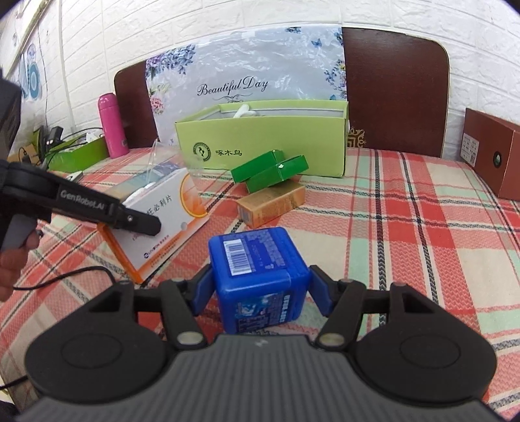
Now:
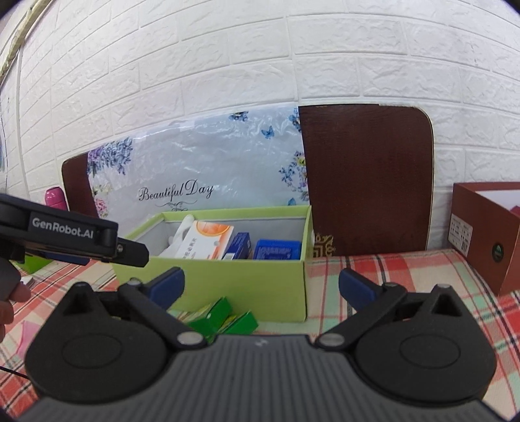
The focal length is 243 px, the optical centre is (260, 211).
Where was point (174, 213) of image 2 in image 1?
[230, 104]
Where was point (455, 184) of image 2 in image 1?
[467, 109]
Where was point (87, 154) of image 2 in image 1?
[145, 62]
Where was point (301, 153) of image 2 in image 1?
[342, 61]
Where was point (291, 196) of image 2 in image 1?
[333, 93]
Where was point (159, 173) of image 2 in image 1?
[219, 71]
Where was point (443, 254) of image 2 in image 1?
[455, 162]
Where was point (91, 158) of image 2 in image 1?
[150, 64]
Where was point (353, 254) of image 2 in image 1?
[381, 148]
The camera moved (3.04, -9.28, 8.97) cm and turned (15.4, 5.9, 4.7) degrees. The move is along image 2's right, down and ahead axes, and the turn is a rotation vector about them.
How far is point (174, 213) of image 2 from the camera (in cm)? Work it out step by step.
Same point in image 1: (230, 104)
Lens distortion: too large to triangulate
Depth ≈ 43.1 cm
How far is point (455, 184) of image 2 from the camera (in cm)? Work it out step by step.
Same point in image 1: (467, 109)
Lens distortion: too large to triangulate
Depth ≈ 30.3 cm
